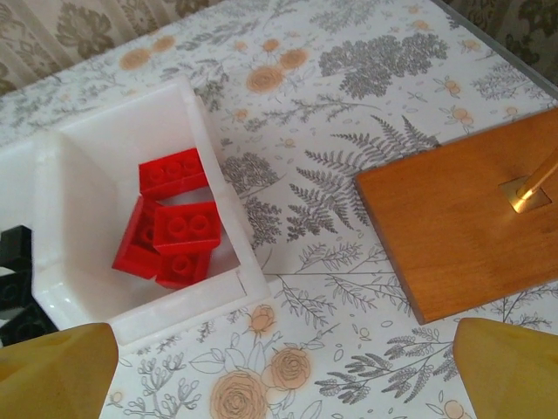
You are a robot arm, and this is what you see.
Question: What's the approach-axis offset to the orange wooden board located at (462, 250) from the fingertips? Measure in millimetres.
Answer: 128 mm along the approach axis.

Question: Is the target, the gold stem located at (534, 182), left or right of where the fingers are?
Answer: I'm going with right.

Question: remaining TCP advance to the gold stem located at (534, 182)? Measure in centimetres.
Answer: Close to 14.3 cm.

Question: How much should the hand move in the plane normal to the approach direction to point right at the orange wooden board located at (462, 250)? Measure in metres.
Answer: You'd move 0.124 m to the right and 0.052 m down.

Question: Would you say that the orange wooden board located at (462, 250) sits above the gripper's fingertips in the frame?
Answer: Yes.

